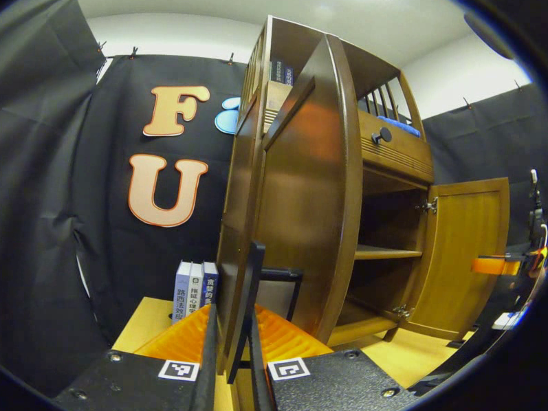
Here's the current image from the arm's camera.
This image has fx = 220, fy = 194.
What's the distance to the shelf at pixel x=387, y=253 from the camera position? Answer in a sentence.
The scene depth at the shelf at pixel x=387, y=253 is 51.1 cm.
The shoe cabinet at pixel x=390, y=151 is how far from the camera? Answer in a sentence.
The photo places the shoe cabinet at pixel x=390, y=151 at a depth of 48.6 cm.
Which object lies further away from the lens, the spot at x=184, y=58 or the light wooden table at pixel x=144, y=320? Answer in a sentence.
Between the spot at x=184, y=58 and the light wooden table at pixel x=144, y=320, the greater distance from the camera belongs to the spot at x=184, y=58.
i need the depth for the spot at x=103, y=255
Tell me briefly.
The depth of the spot at x=103, y=255 is 69.9 cm.
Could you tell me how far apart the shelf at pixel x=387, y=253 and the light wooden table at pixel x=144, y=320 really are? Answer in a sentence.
As the crow flies, the shelf at pixel x=387, y=253 to the light wooden table at pixel x=144, y=320 is 74.7 cm.
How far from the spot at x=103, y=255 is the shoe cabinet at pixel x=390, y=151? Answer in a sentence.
The shoe cabinet at pixel x=390, y=151 and the spot at x=103, y=255 sit about 109.9 cm from each other.
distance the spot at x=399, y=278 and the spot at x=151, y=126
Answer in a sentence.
Between the spot at x=399, y=278 and the spot at x=151, y=126, the distance is 112.0 cm.
